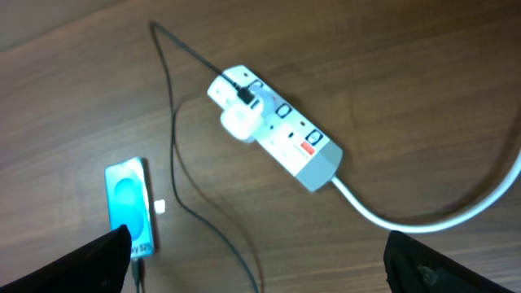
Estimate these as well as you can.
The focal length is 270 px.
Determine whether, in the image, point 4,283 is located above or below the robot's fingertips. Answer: Below
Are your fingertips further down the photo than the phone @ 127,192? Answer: Yes
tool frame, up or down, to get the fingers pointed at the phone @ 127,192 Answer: Down
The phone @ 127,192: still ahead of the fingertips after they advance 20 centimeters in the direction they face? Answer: Yes
